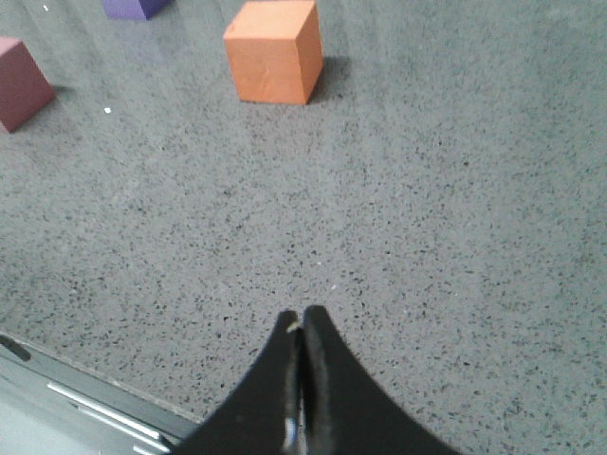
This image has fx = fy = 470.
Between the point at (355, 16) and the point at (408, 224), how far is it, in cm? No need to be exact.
28
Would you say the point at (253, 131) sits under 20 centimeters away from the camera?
No
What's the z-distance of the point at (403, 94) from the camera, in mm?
386
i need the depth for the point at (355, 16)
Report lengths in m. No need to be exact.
0.48
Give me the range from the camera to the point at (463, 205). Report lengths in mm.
299
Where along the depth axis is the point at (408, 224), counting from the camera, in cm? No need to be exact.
29
